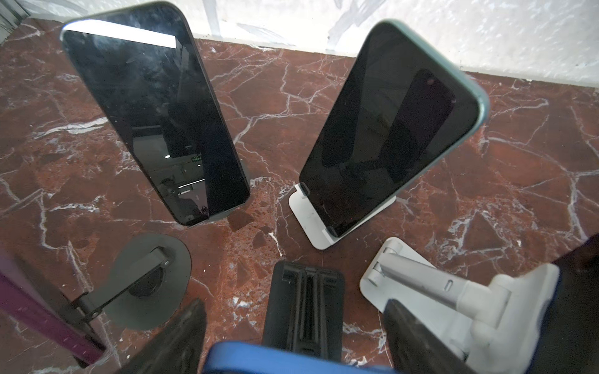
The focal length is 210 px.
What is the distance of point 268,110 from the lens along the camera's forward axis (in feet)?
0.955

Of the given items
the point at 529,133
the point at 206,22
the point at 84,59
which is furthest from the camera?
the point at 206,22

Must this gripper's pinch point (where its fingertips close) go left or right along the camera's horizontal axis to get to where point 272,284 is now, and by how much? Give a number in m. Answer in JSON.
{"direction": "left", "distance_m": 0.020}

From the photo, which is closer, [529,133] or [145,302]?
[145,302]

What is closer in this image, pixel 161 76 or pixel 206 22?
pixel 161 76

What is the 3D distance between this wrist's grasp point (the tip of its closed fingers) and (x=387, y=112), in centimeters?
10.7

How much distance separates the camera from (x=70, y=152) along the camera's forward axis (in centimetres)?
26.7

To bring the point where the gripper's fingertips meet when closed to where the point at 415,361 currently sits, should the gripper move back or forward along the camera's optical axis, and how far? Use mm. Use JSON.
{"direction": "back", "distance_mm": 22}

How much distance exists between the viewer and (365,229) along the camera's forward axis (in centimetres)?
23.0

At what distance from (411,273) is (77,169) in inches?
14.92

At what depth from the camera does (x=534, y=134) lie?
10.86 inches

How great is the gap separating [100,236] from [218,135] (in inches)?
7.11

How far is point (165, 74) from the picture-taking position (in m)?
0.141

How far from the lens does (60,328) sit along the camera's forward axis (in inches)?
4.33

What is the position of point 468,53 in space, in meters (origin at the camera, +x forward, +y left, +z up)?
(0.333, -0.279, 0.199)

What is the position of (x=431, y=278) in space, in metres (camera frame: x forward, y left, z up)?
(0.155, -0.103, -0.062)

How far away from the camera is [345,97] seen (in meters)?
0.140

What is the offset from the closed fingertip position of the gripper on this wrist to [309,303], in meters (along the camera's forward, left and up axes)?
(0.064, -0.012, -0.030)

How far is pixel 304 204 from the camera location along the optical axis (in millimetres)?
232

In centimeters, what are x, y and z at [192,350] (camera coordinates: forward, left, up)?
(8.2, 3.9, -5.9)

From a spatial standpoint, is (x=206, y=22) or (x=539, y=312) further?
(x=206, y=22)

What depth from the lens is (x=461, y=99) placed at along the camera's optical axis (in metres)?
0.090

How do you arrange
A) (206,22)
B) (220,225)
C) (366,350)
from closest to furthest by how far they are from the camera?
(366,350) < (220,225) < (206,22)

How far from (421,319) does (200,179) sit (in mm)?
229

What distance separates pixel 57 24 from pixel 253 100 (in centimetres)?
38.6

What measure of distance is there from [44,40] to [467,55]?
691 mm

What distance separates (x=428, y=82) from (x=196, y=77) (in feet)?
0.472
